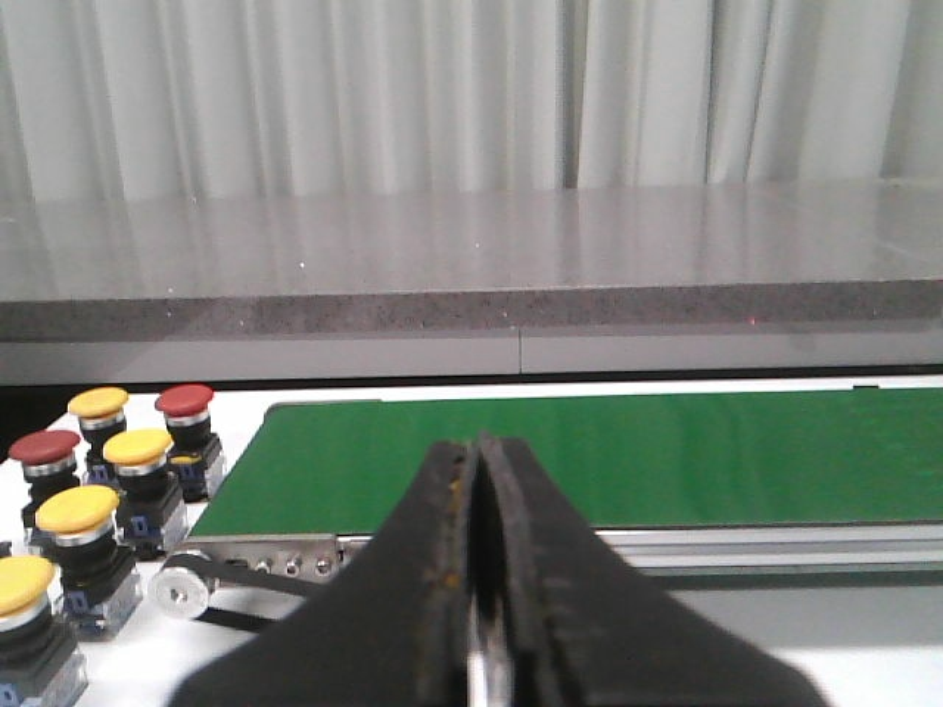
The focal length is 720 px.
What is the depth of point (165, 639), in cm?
38.0
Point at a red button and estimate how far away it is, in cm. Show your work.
Pixel: (47, 445)
Opposite edges: (11, 447), (72, 447)
Span in the image = 72 − 11 = 61 px
Real span ≈ 3.5 cm
Depth = focal length × real span ÷ span in the image = 720 × 3.5 ÷ 61 = 41.3 cm
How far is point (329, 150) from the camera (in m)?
1.066
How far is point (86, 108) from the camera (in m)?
1.050
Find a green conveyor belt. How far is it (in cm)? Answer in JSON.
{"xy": [817, 457], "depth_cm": 39.6}
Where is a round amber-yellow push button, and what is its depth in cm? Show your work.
Pixel: (136, 448)
Opposite edges: (103, 447), (167, 447)
Span in the image = 167 − 103 = 64 px
Real span ≈ 3.7 cm
Depth = focal length × real span ÷ span in the image = 720 × 3.7 ÷ 64 = 41.6 cm
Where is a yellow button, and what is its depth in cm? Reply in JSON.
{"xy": [24, 575], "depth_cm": 31.9}
